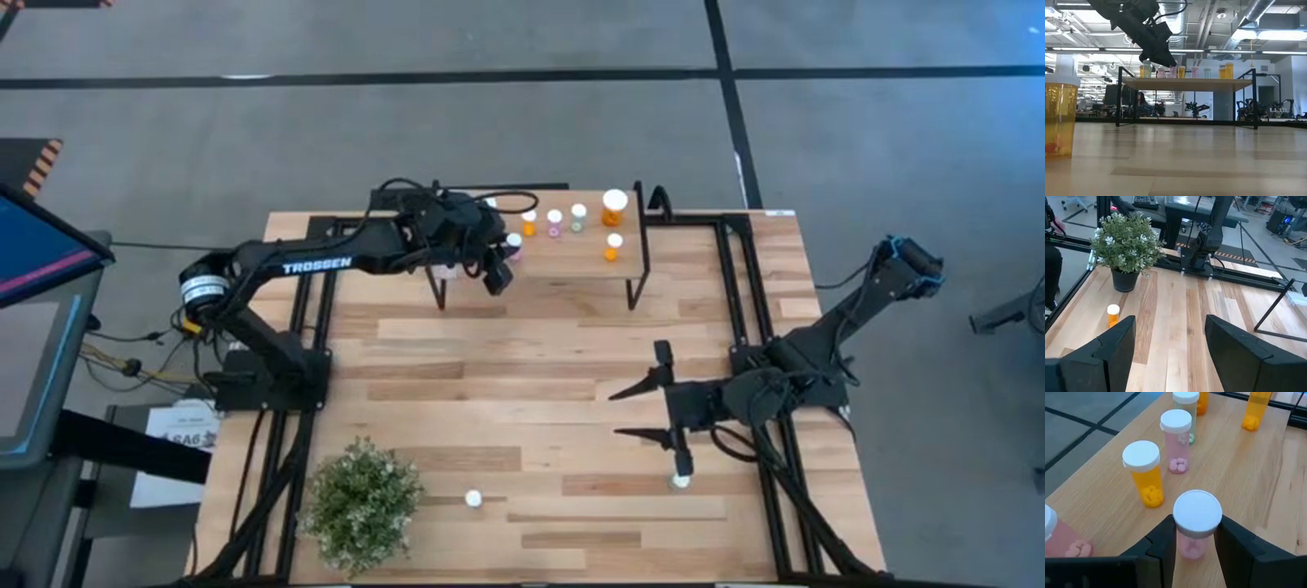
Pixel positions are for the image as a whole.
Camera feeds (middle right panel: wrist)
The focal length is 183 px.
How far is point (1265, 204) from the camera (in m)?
5.48
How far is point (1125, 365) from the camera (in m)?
0.08
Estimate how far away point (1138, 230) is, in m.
0.45
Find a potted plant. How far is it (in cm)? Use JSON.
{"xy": [1125, 246], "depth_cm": 44.1}
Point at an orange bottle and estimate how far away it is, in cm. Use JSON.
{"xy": [1113, 314], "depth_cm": 40.9}
